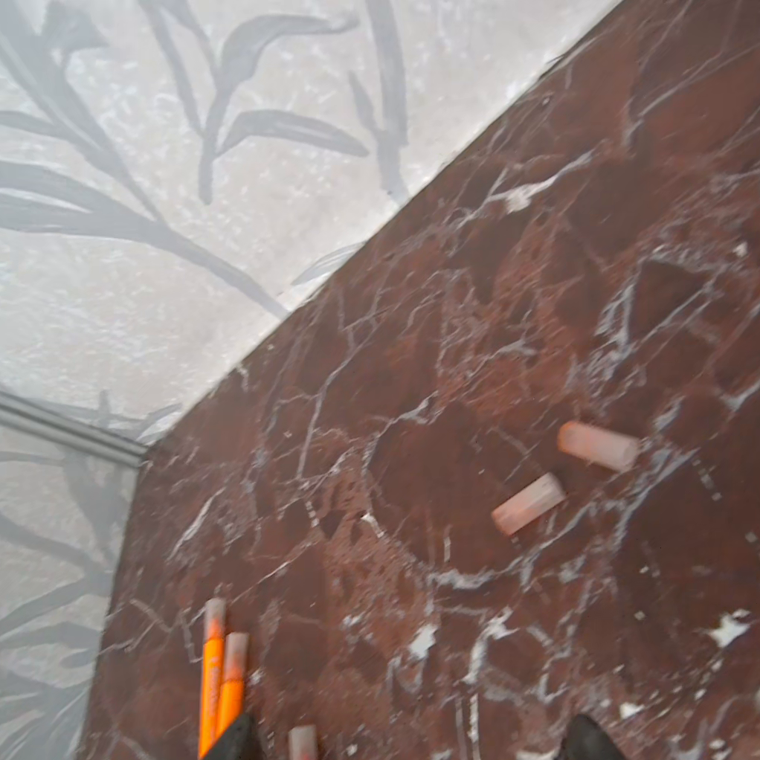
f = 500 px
Fill the blank with right or left so the sentence is incorrect for the camera view: 'The gripper is not to the ___ of the pen cap at (301, 735).' Answer: right
Which sideways direction, left or right, would not bring the gripper nearer to the pen cap at (301, 735) as the camera sees it? Answer: right
